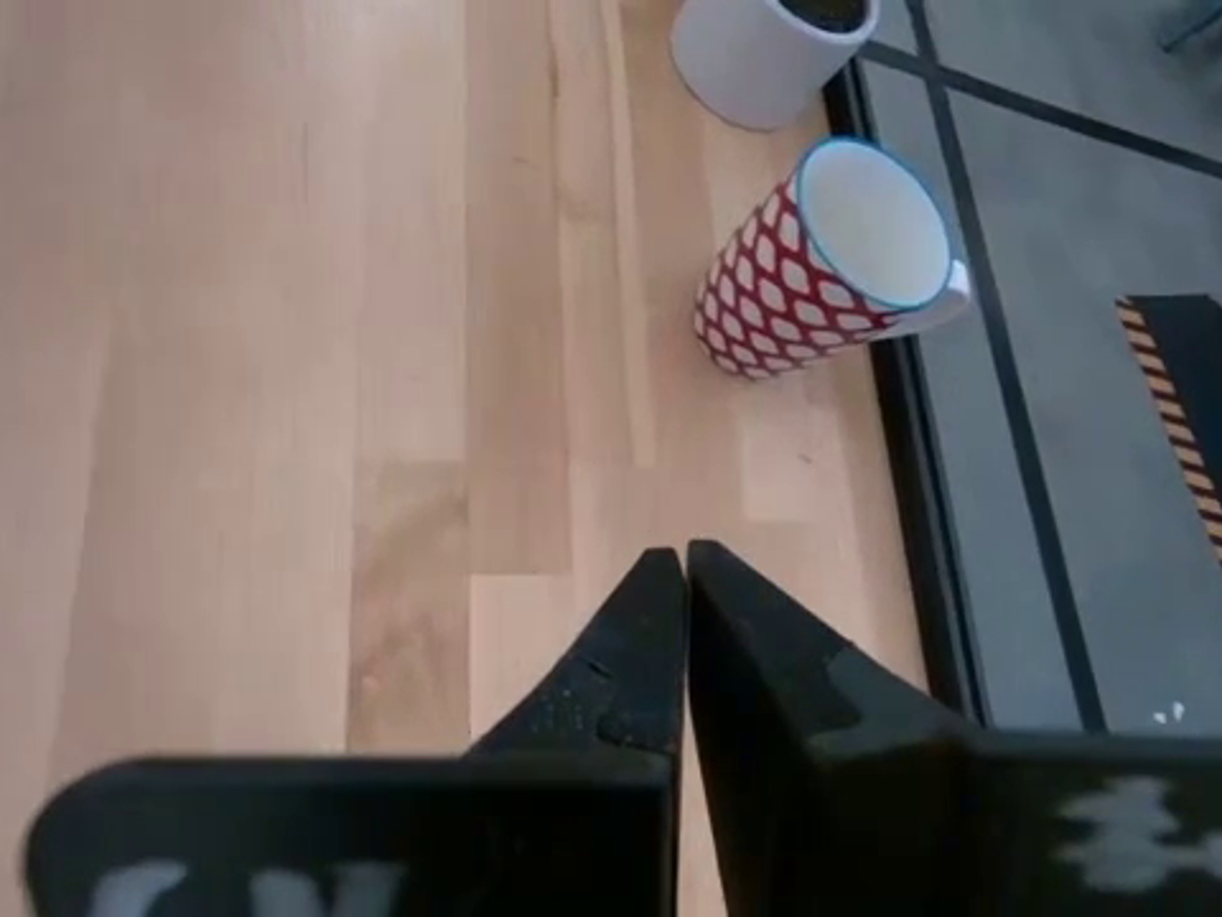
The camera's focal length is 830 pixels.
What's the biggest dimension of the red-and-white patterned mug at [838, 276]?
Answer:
11cm
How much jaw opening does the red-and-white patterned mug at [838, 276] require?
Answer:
8cm
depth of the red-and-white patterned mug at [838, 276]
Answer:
33cm
